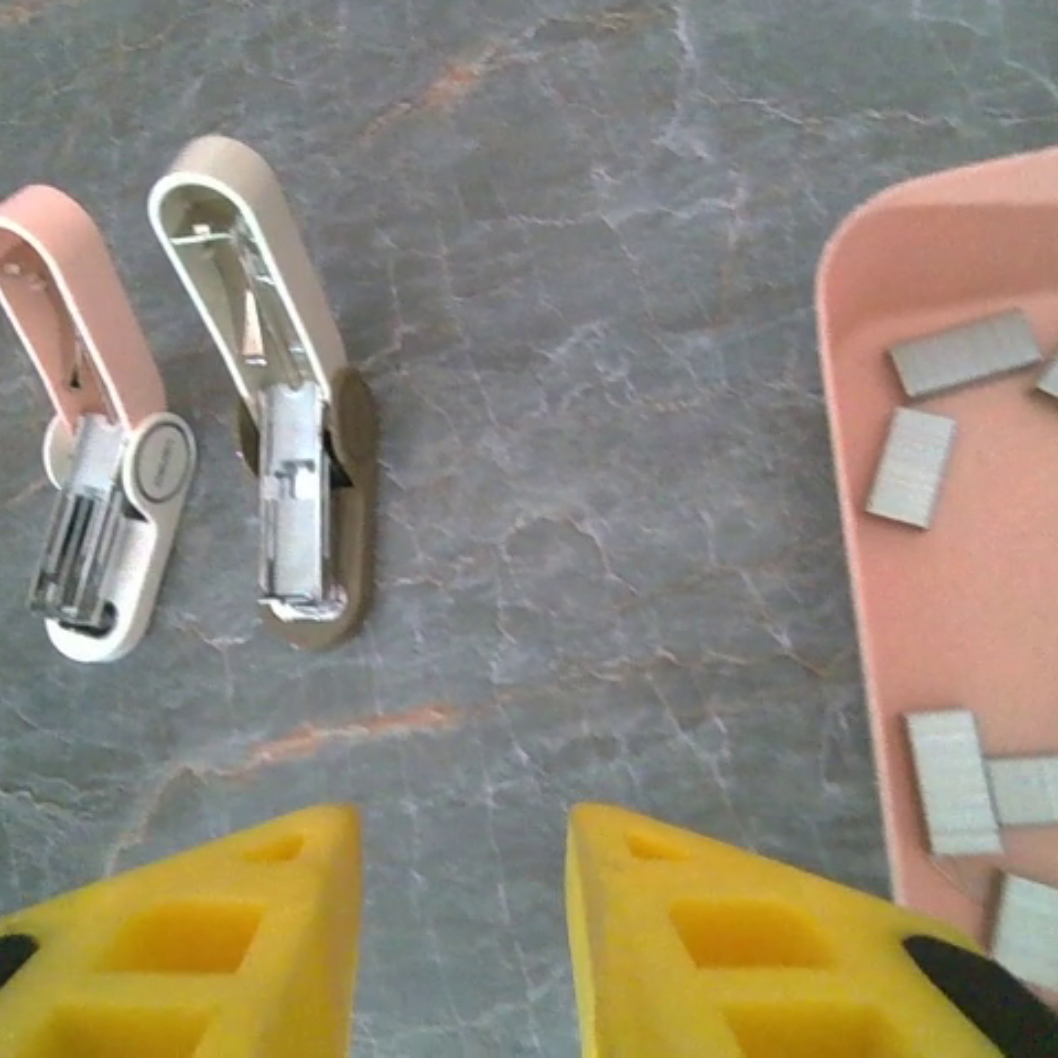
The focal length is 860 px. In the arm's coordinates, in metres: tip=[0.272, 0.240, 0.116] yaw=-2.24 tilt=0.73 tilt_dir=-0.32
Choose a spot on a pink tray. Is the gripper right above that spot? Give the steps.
Pink tray: at (984, 594)
Going straight down, the gripper lands at: (601, 783)
Offset right in the image ≈ 0.079 m
Offset up in the image ≈ 0.038 m
Image right, in the arm's axes = (cos(yaw), sin(yaw)) = (cos(-2.24), sin(-2.24)) = (-0.620, -0.784)
Image up, in the arm's axes = (-sin(yaw), cos(yaw)) = (0.784, -0.620)
Move = offset right × image right + offset up × image up = 0.079 × (-0.620, -0.784) + 0.038 × (0.784, -0.620) = (-0.019, -0.085) m
Goal = tip + move = (0.272, 0.240) + (-0.019, -0.085) = (0.253, 0.155) m
Distance to move = √((-0.019)² + (-0.085)²) = 0.087 m
Lined up (within 0.02 m)? 0.087 ≥ 0.02, so no
